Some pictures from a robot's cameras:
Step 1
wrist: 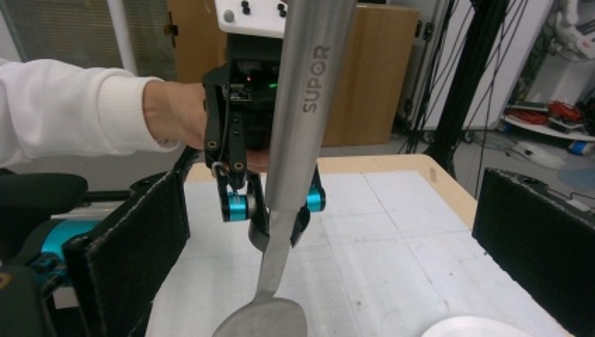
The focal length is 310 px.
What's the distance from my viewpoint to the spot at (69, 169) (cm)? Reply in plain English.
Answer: It's about 170.2cm away.
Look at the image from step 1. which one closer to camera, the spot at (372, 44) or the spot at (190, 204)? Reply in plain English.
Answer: Closer: the spot at (190, 204)
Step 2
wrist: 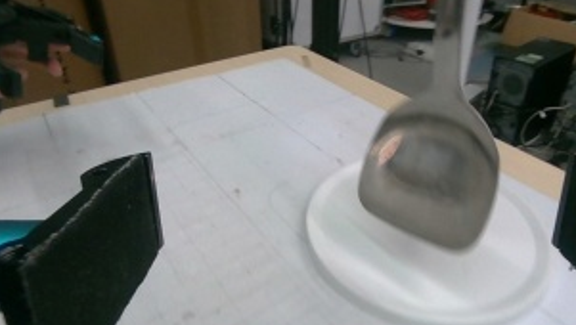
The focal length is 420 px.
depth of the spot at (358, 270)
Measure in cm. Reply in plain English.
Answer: Around 31.8cm.
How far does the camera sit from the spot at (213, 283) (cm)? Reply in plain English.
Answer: About 32.7cm.
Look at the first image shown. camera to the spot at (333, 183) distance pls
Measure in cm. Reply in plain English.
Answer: Roughly 62.2cm.
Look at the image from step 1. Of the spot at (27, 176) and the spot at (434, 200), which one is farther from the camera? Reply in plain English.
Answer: I think the spot at (434, 200).
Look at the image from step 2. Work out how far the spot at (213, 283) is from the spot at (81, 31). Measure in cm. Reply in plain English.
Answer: About 28.9cm apart.
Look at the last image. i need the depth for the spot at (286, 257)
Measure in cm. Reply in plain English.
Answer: It's about 34.7cm away.
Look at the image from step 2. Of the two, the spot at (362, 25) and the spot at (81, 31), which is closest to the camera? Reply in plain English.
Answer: The nearer one is the spot at (81, 31).
